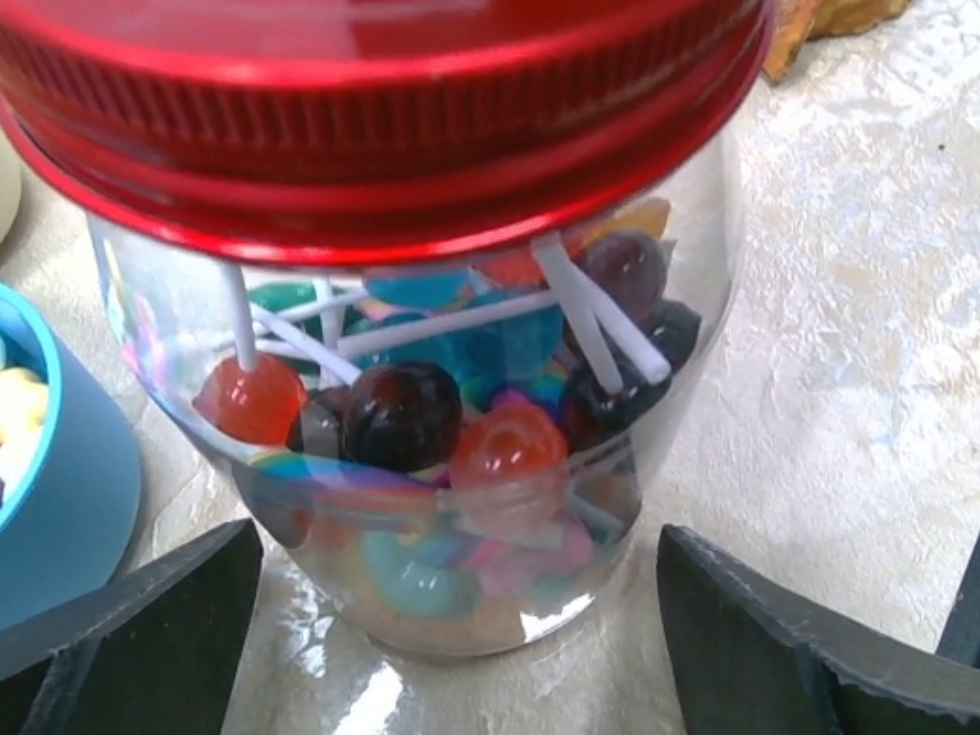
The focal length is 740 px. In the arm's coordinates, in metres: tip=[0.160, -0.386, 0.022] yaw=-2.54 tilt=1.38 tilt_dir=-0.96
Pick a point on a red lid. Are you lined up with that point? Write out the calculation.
Red lid: at (266, 114)
Where the gripper would land, going straight down: (463, 563)
Offset right in the picture ≈ -0.001 m
Offset up in the picture ≈ -0.014 m, ignoring height (the point only appears above the landing spot because of the viewpoint)
Picture right, in the arm's axes = (cos(yaw), sin(yaw)) = (cos(-2.54), sin(-2.54)) = (-0.824, -0.566)
Picture up, in the arm's axes = (-sin(yaw), cos(yaw)) = (0.566, -0.824)
Move = offset right · picture right + offset up · picture up = -0.001 · (-0.824, -0.566) + (-0.014) · (0.566, -0.824) = (-0.007, 0.012) m
Target = tip + move = (0.160, -0.386) + (-0.007, 0.012) = (0.153, -0.374) m
Distance to move = √((-0.007)² + 0.012²) = 0.014 m
Lined up (within 0.02 m)? 0.014 < 0.02, so yes
